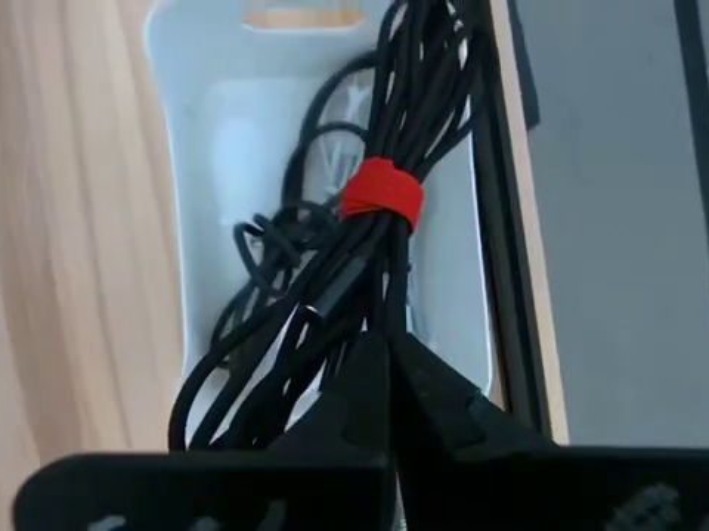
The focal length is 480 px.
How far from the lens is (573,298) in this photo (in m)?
1.227

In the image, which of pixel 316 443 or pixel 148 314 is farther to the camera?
pixel 148 314

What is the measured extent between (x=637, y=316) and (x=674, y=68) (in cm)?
67.8

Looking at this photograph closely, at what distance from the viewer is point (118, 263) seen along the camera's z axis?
0.269 metres

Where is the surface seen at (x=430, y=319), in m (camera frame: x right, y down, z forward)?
(0.046, 0.033, 0.290)

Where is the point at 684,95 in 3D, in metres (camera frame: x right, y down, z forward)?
(0.894, -0.461, 1.304)

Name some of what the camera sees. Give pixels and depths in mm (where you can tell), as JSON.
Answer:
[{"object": "red tie", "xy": [383, 192]}, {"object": "coil", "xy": [344, 280], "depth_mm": 124}]

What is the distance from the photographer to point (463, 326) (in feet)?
0.910

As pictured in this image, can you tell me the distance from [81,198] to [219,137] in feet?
0.278

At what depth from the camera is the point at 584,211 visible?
1240mm

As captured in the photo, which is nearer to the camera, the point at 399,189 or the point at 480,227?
the point at 399,189

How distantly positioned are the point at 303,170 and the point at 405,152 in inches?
6.38

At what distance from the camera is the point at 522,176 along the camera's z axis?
0.305m

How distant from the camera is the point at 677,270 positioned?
128.5 centimetres

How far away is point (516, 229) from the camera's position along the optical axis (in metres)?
0.297

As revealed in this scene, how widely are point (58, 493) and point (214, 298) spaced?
0.829 ft

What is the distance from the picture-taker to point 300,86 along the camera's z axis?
0.292 m

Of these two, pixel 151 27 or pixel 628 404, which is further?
pixel 628 404
